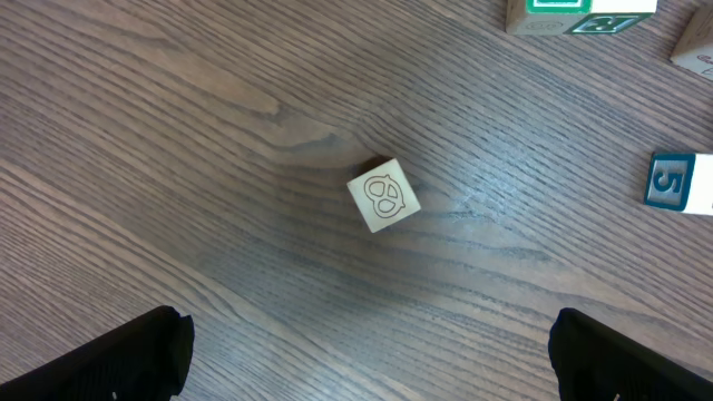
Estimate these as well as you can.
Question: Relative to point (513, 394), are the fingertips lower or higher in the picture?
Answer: higher

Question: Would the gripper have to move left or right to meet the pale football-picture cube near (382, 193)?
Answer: right

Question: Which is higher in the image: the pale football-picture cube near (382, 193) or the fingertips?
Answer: the pale football-picture cube near (382, 193)

